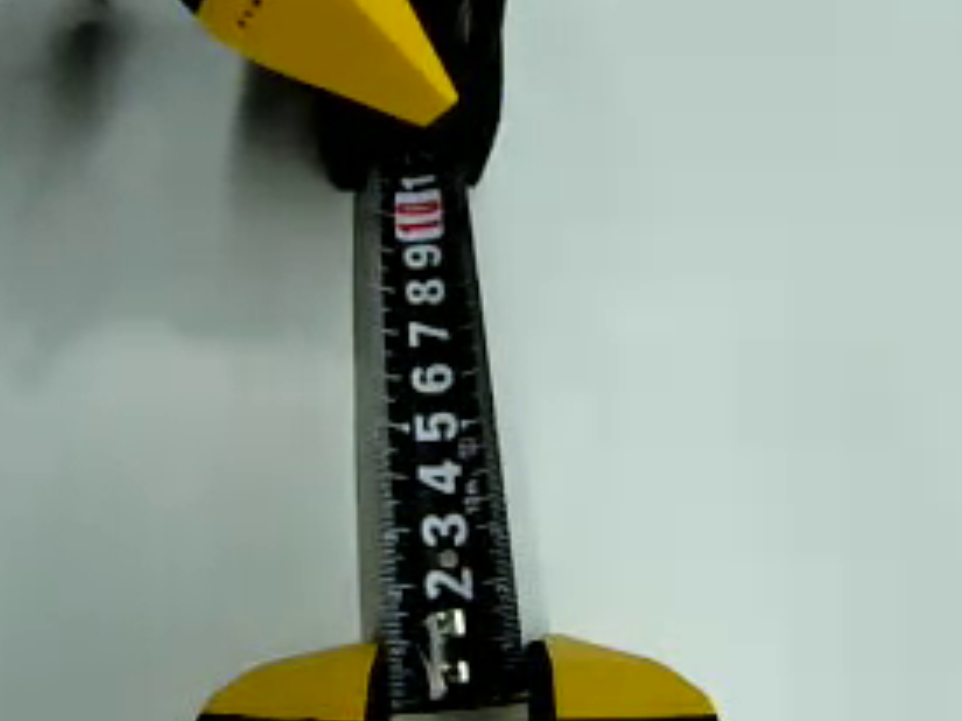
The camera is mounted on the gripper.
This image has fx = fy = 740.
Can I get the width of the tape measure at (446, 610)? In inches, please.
From the image, the width of the tape measure at (446, 610) is estimated at 1.0 inches.
